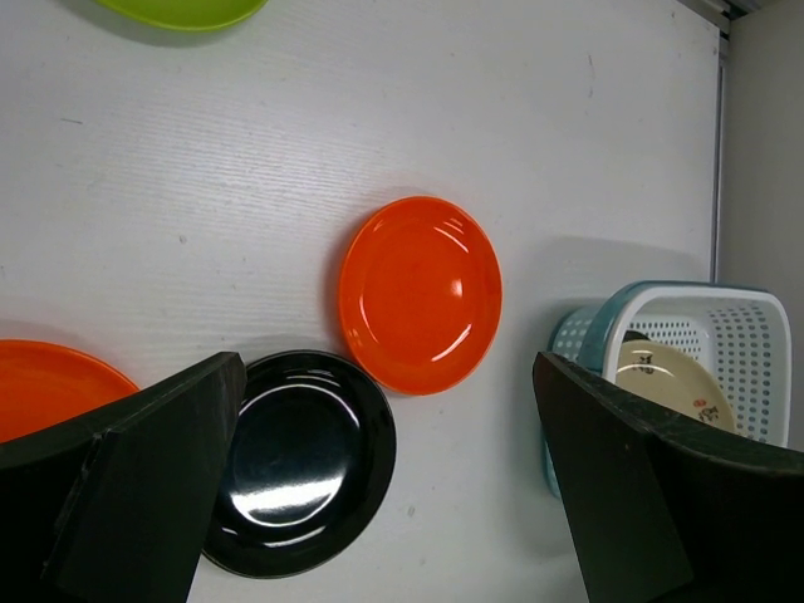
fingertips nearer the cream round plate at <655, 371> or the green plate at <160, 18> ... the green plate
gripper approach offset of the glossy black plate at <305, 480> ... 3.9 centimeters
required lateral move for the glossy black plate at <305, 480> ... left
